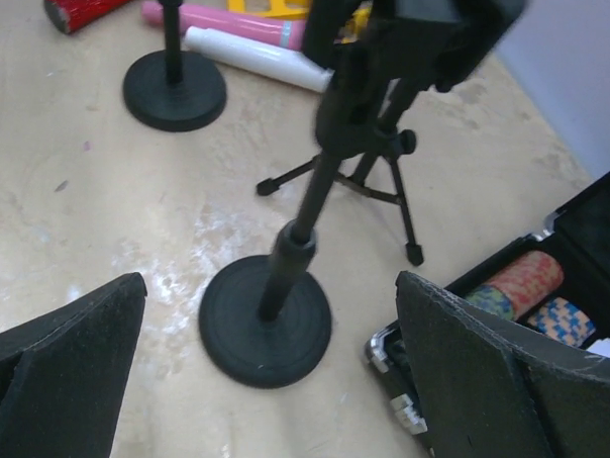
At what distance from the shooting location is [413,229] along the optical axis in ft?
1.317

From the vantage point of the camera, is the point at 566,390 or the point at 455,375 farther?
the point at 455,375

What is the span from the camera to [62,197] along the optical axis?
37.7cm

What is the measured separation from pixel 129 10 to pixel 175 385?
1.452 ft

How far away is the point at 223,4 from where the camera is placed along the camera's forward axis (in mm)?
553

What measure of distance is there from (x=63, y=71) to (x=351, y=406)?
438mm

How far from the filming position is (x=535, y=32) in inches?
23.35

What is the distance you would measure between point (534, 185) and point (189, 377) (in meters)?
0.420

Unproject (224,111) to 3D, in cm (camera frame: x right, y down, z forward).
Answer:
(-8.7, -12.5, 46.5)

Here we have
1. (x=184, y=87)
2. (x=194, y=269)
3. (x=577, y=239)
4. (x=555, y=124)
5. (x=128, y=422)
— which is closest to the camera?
(x=128, y=422)

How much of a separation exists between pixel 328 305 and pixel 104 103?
1.005 ft

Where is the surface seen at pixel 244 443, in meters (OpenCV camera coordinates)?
(-0.044, 0.155, 0.314)

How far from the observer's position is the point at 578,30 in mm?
545

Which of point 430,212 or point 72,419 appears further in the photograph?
point 430,212

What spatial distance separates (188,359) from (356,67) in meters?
0.273

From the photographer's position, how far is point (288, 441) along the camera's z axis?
0.321m

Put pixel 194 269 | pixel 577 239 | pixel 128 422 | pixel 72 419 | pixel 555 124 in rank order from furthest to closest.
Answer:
1. pixel 555 124
2. pixel 577 239
3. pixel 194 269
4. pixel 128 422
5. pixel 72 419

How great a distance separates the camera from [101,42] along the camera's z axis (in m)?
0.479

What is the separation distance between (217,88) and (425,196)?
0.246 metres

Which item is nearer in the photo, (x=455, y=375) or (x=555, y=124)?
(x=455, y=375)

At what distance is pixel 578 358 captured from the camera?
0.081 meters

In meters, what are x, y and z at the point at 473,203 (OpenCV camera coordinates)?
(0.175, -0.026, 0.473)

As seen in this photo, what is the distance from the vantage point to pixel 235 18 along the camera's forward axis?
49.4 centimetres
